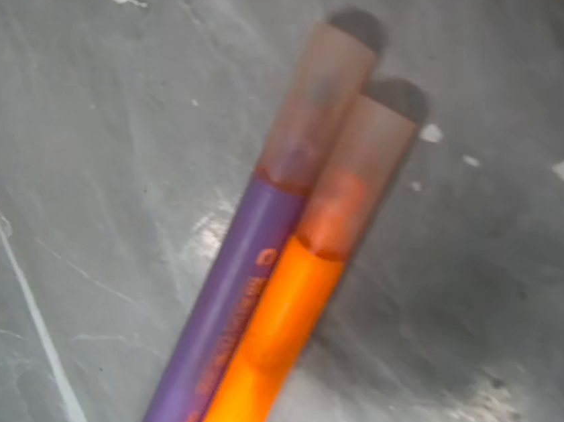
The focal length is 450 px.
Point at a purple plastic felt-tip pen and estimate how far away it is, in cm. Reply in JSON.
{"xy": [339, 55], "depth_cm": 10.0}
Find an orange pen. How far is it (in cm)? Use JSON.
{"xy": [375, 136], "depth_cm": 10.2}
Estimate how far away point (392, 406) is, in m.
0.12
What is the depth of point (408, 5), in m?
0.10
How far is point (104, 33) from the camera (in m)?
0.12
